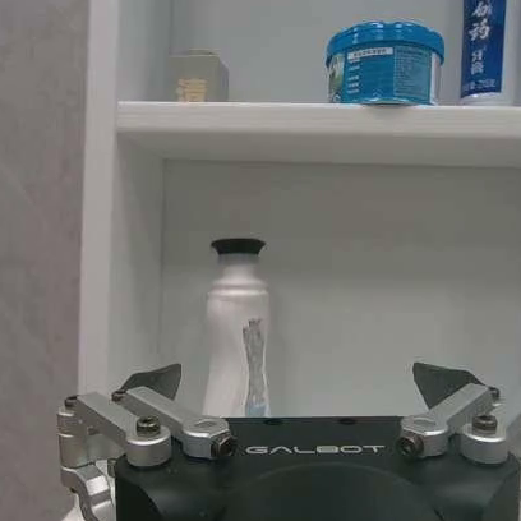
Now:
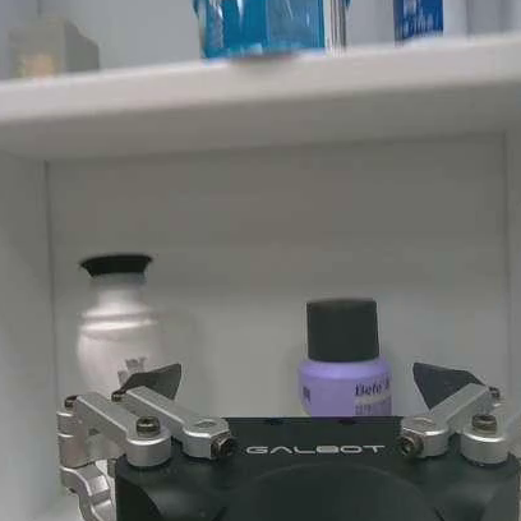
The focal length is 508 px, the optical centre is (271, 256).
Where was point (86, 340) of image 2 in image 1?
[217, 302]
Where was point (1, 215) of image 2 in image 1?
[143, 200]
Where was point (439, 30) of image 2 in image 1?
[498, 90]
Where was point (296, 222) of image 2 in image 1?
[368, 224]
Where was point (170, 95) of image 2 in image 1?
[312, 124]
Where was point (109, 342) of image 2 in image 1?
[235, 305]
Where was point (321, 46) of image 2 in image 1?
[427, 101]
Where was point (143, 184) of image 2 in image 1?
[245, 184]
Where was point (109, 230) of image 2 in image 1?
[213, 218]
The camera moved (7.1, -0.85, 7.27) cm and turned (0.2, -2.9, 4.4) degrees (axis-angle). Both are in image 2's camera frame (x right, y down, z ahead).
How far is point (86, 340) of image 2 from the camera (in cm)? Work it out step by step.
Same point in image 1: (217, 302)
Lens distortion: small
With the camera's turn undone = (217, 302) rotated by (-0.2, 2.9, -4.4) degrees = (247, 307)
Parallax in x = 247 - 86 = 161 px
Pixels from centre = 247 - 271 = -24 px
Depth = (focal length · move right - pixels from centre · move ahead) / parallax = (508 · 7.1 - (-24) · 7.27) / 161 = (3606.8 - (-174.48)) / 161 = 3781.28 / 161 = 23.5 cm
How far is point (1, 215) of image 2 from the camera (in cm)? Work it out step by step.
Same point in image 1: (143, 200)
Lens distortion: small
With the camera's turn undone = (143, 200) rotated by (-0.2, 2.9, -4.4) degrees = (166, 211)
Parallax in x = 166 - 1 = 165 px
Pixels from centre = 166 - 271 = -105 px
Depth = (focal length · move right - pixels from centre · move ahead) / parallax = (508 · 7.1 - (-105) · 7.27) / 165 = (3606.8 - (-763.35)) / 165 = 4370.15 / 165 = 26.5 cm
